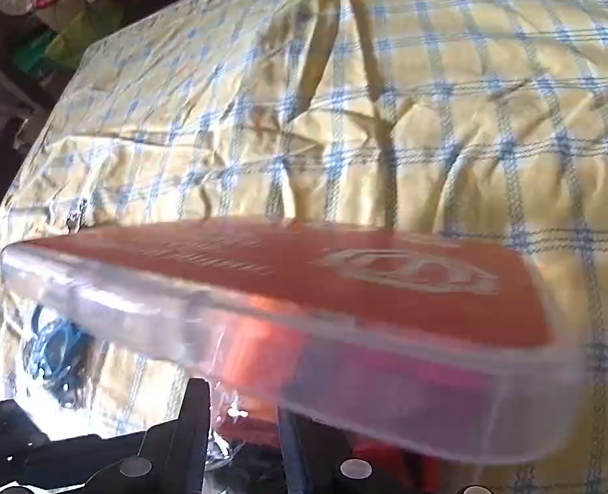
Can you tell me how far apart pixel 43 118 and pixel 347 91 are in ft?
3.648

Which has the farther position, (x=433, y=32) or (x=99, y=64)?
(x=99, y=64)

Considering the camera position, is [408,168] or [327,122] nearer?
[408,168]

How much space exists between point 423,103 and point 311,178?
73 millimetres

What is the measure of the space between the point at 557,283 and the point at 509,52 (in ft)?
0.455

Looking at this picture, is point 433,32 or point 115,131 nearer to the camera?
point 433,32

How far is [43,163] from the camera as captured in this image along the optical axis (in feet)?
1.052

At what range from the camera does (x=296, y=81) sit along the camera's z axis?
0.746 feet

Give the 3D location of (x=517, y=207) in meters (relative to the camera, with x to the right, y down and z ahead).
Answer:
(0.090, -0.018, 0.153)

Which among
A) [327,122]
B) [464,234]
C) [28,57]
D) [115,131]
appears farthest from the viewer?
[28,57]

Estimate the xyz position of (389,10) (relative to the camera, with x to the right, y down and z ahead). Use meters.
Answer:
(0.064, -0.163, 0.242)

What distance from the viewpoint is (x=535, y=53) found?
18.5cm

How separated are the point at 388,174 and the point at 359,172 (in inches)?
0.54

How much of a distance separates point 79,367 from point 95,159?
6.59 inches

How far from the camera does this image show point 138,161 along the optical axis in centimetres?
25.8

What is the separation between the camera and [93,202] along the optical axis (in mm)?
255

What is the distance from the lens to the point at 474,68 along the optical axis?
0.640 feet

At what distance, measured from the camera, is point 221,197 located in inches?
8.21

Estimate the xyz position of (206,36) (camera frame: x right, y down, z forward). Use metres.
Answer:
(-0.077, -0.183, 0.309)

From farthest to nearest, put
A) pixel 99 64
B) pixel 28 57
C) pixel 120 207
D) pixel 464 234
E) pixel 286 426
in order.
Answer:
pixel 28 57 > pixel 99 64 > pixel 120 207 > pixel 464 234 > pixel 286 426

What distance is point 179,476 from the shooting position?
71mm

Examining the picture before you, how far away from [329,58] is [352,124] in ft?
0.209

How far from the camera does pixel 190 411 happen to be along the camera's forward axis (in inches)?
3.70
